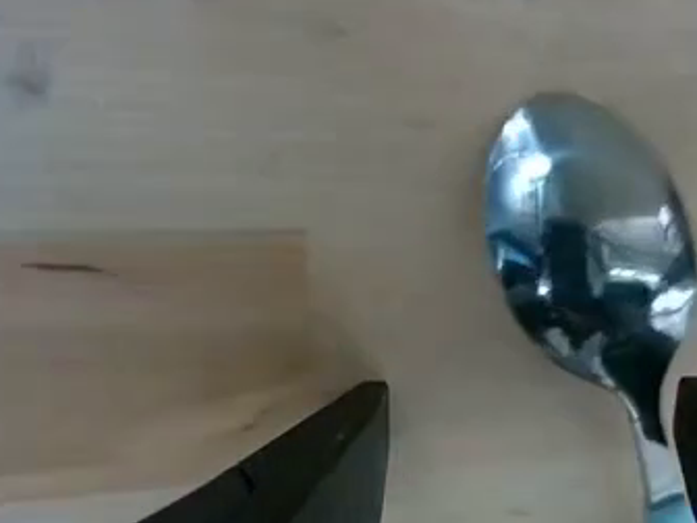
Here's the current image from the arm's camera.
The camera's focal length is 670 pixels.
As the crow flies, the spoon located at 594,250 to point 152,438 is 2.9 inches.
The distance from the camera to the spoon located at 594,250 is 3.5 inches.
In camera coordinates, point 490,519 has a depth of 4.8 inches.
Relative to the camera, point 48,127 sits at a depth of 3.7 inches.
From the viewpoint of this photo, point 237,235 is 4.0 inches away.
Point 7,341 is at a depth of 4.1 inches.
The vector from point 490,519 to point 237,235 has a length of 2.8 inches.
The Euclidean distance from point 48,127 to point 3,121 measures 0.2 inches.
